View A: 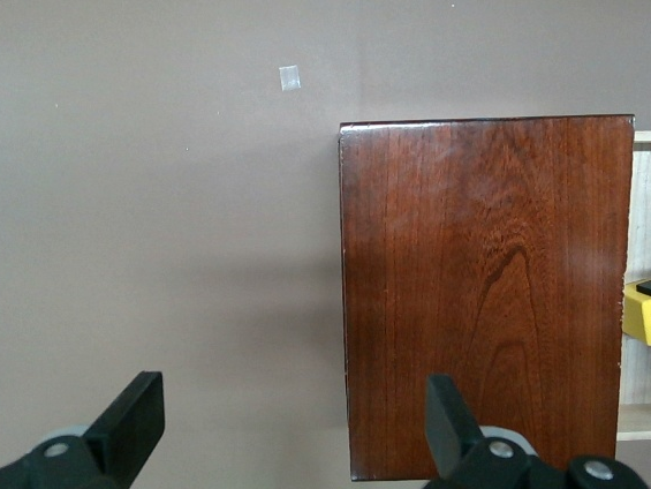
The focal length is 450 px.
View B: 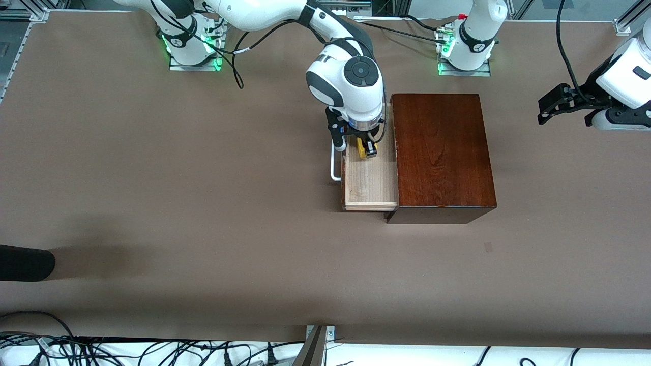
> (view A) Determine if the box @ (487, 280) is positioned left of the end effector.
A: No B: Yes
A
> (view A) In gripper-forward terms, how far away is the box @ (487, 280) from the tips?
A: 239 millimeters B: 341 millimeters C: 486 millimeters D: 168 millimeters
A
